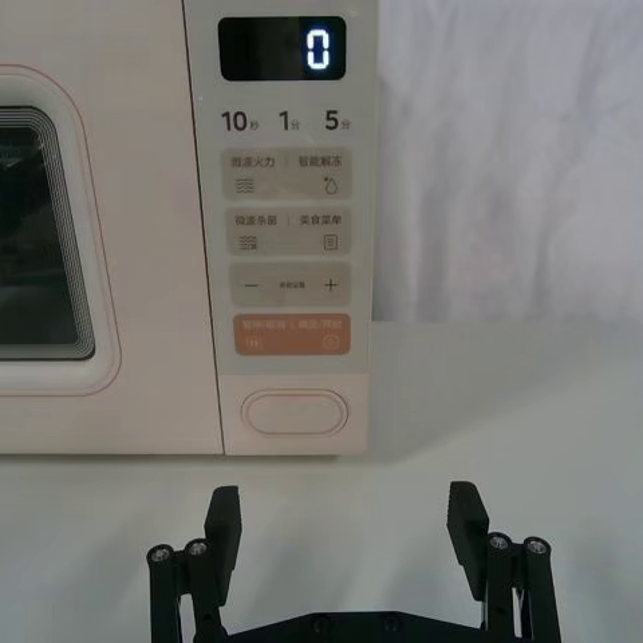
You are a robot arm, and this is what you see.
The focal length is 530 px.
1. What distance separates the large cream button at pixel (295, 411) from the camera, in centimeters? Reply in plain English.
From the viewpoint of this photo, the large cream button at pixel (295, 411) is 28.5 centimeters away.
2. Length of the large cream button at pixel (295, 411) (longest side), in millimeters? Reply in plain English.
Measured along its longest side, the large cream button at pixel (295, 411) is about 57 millimeters.
